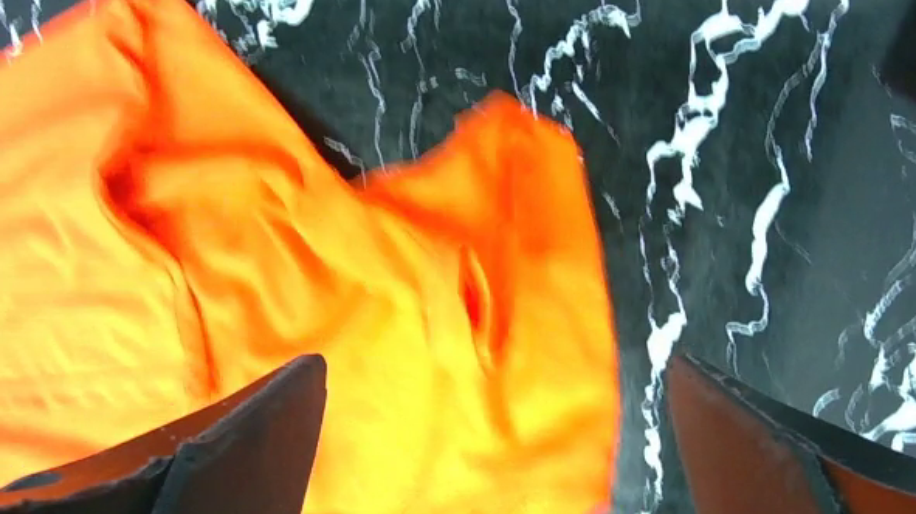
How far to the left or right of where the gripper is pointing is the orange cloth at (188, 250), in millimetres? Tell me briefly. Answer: Roughly 151 millimeters to the left.
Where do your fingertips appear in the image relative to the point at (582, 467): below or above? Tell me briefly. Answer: In the image, the fingertips are above the point at (582, 467).
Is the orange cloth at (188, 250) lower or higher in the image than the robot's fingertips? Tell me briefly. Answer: The orange cloth at (188, 250) is higher in the image.
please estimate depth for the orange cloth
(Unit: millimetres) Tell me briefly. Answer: 295 millimeters, roughly.
